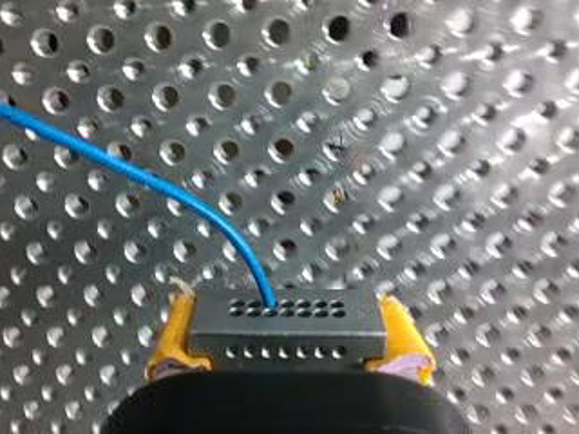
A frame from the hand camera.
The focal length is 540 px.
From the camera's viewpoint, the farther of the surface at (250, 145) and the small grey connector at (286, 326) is the surface at (250, 145).
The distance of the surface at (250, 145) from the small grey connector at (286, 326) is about 91mm.
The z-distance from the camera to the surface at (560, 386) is 227mm.
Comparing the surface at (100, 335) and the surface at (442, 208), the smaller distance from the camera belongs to the surface at (442, 208).
